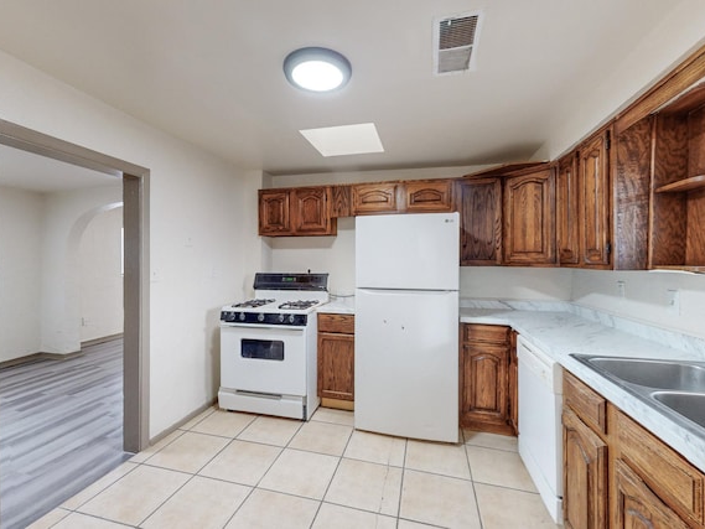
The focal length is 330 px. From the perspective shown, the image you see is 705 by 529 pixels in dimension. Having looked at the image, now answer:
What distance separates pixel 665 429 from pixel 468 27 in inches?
62.8

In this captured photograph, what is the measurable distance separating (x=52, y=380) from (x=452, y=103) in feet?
16.1

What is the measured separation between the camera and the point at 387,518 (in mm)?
1785

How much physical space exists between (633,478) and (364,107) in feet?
7.10

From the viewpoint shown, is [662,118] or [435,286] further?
[435,286]

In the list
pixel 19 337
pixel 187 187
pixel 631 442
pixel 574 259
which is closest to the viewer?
pixel 631 442

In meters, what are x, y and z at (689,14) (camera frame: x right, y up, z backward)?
(1.25, 0.93, -1.27)

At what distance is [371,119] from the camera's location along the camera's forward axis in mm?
2315

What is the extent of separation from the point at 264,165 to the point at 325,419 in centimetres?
255

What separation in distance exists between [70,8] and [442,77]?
5.54ft

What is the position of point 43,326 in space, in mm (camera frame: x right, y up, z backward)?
(-4428, -883, -4583)

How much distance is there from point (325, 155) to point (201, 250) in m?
1.45

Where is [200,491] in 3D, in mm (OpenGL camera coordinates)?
(-911, -1348, -1937)

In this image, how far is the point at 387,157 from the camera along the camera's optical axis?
124 inches

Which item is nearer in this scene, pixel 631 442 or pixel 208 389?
pixel 631 442

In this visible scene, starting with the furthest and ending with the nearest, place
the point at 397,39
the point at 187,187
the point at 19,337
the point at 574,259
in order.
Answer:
the point at 19,337 > the point at 187,187 > the point at 574,259 > the point at 397,39

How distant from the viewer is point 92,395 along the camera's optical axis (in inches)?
129

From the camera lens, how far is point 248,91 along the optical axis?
6.28 ft

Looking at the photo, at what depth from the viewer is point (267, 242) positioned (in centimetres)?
368

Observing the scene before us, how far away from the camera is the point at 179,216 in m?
2.67

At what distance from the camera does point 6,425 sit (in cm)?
263

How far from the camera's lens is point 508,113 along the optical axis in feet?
7.39

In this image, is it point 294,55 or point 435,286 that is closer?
point 294,55
